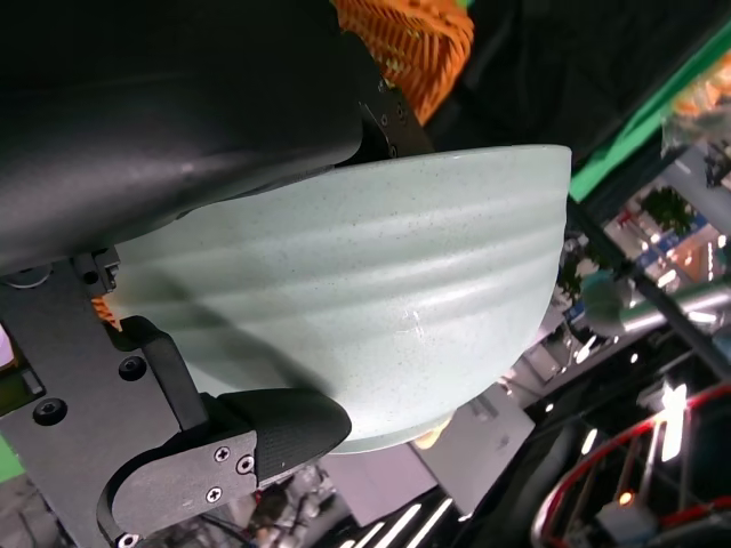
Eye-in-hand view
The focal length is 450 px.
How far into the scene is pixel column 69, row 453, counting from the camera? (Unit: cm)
around 6.2 cm
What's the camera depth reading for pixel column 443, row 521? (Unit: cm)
around 354.4 cm
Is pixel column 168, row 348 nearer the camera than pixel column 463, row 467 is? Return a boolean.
true
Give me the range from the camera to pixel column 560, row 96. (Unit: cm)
around 63.3 cm
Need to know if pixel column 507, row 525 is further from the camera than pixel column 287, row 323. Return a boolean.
true
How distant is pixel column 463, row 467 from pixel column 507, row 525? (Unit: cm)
around 250.5 cm
